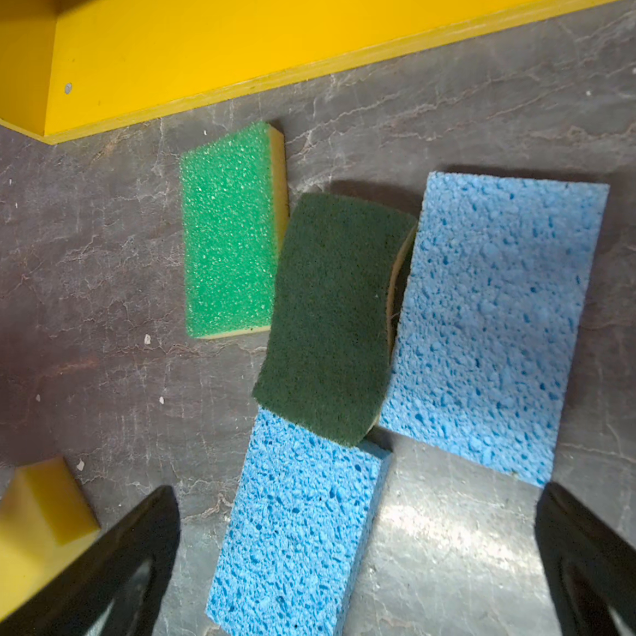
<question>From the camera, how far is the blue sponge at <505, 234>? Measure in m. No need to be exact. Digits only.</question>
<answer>0.16</answer>
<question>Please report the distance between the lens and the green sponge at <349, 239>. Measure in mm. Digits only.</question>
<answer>184</answer>
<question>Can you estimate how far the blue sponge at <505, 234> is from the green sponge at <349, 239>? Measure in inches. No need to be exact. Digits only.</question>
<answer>3</answer>
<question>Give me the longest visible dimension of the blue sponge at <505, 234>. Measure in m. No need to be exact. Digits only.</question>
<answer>0.12</answer>
